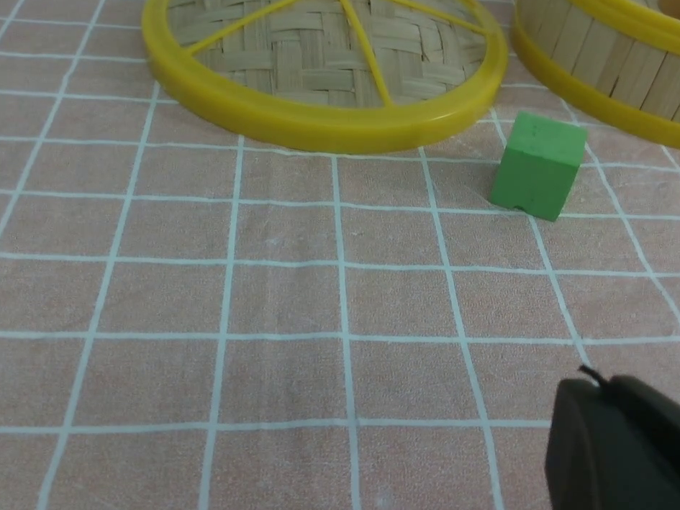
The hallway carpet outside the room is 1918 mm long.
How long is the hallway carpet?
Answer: 1918 mm
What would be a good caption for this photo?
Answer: A green block beside yellow-rimmed woven items on a grid-patterned surface.
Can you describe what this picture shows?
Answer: A round woven piece with a yellow rim, part of a basket-like container and a small green block sit on a brownish surface with a pale grid, with a dark gripper tip at the lower right.
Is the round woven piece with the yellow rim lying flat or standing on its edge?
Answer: It is lying flat on the tiled-pattern surface.
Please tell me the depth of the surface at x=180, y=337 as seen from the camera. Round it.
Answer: ~25cm
